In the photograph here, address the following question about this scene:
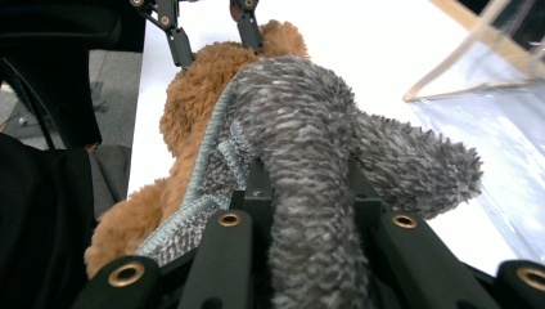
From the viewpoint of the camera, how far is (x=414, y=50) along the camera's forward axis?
0.41 m

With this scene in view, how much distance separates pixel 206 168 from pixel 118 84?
1540 mm

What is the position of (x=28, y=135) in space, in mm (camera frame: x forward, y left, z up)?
(1139, 999, 77)

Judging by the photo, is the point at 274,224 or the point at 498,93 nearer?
the point at 274,224

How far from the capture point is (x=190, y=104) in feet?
0.61

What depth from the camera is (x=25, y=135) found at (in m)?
1.14

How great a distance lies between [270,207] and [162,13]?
0.597 feet

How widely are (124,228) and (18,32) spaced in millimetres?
359

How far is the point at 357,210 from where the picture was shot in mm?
74

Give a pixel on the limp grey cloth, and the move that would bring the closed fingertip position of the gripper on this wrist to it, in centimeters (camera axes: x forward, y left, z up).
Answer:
[302,129], offset (-2.9, 0.0, 1.4)

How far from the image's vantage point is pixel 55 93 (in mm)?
424

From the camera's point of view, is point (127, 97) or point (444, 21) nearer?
point (444, 21)

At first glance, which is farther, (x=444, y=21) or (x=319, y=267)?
(x=444, y=21)

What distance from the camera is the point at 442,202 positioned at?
96mm

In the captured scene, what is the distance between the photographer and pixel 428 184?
0.09 metres

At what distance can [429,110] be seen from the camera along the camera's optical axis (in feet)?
1.08

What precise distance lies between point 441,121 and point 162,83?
338 mm

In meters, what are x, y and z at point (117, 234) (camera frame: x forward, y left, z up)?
(0.147, 0.082, -0.042)
